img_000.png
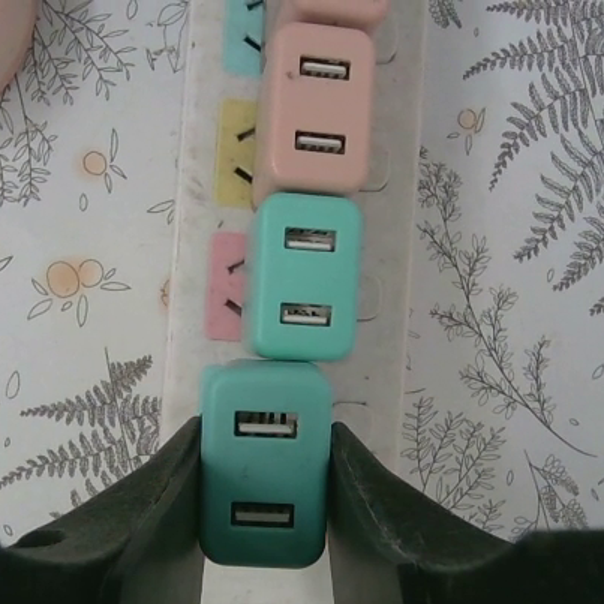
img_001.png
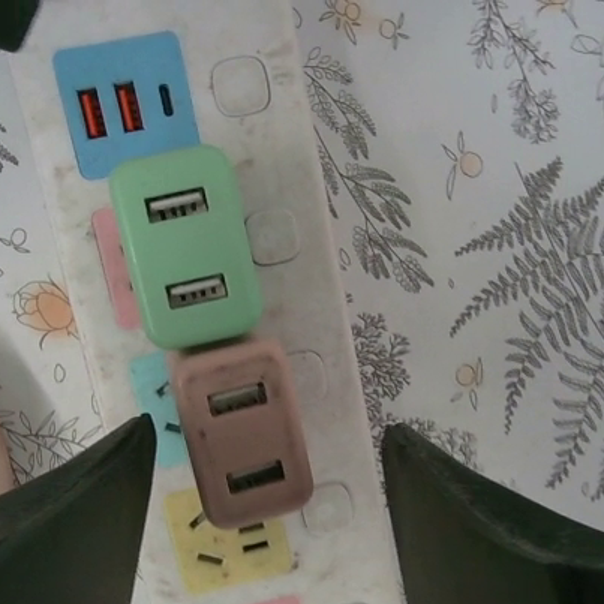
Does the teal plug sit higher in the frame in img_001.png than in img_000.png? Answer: yes
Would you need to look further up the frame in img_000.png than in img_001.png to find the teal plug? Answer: no
